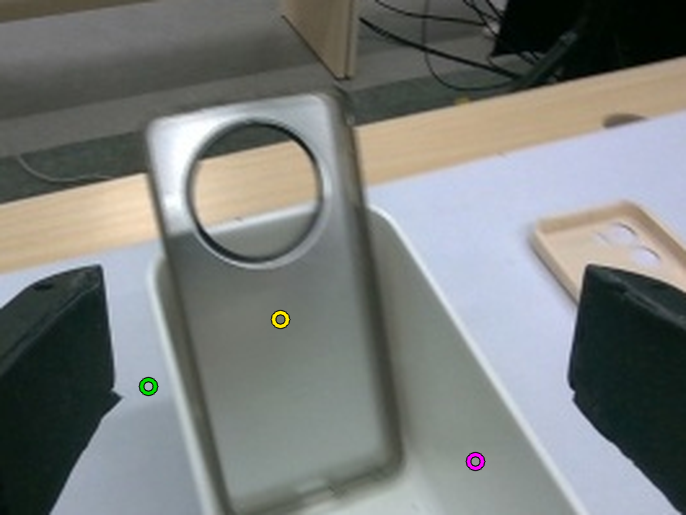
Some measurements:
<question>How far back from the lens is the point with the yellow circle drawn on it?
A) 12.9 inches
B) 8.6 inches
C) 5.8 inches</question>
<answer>B</answer>
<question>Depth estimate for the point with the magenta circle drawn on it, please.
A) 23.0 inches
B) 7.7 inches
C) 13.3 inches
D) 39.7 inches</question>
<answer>B</answer>
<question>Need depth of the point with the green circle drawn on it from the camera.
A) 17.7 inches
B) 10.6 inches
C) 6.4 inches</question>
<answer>B</answer>
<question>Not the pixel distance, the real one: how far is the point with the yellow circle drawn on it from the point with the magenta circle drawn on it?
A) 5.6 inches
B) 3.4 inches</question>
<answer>B</answer>
